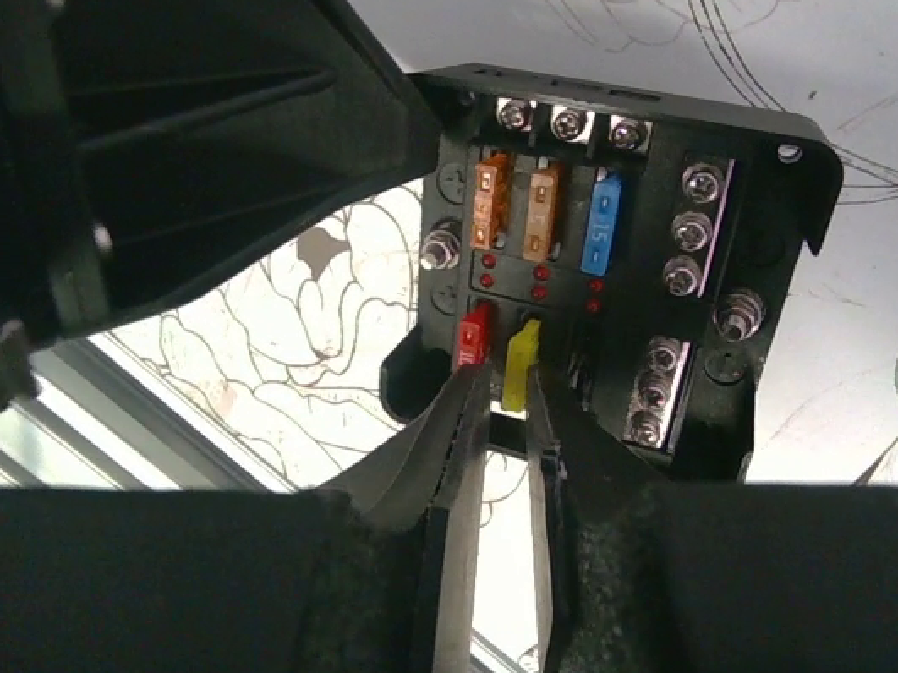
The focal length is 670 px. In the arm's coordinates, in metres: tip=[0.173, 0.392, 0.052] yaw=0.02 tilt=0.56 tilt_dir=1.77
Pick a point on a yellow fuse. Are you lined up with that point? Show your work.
Yellow fuse: pixel (523, 345)
Going straight down, the gripper lands at: (494, 368)
Offset right in the image: about 0.006 m
Offset up in the image: about 0.006 m
Image right, in the arm's axes = (cos(yaw), sin(yaw)) = (cos(0.02), sin(0.02)) = (1.000, 0.020)
Image up, in the arm's axes = (-sin(yaw), cos(yaw)) = (-0.020, 1.000)
Move = offset right * image right + offset up * image up = 0.006 * (1.000, 0.020) + 0.006 * (-0.020, 1.000) = (0.006, 0.006) m
Goal = tip + move = (0.173, 0.392) + (0.006, 0.006) = (0.179, 0.398) m
Length of the move = sqrt(0.006^2 + 0.006^2) = 0.008 m
Lined up (within 0.02 m)? 0.008 < 0.02, so yes
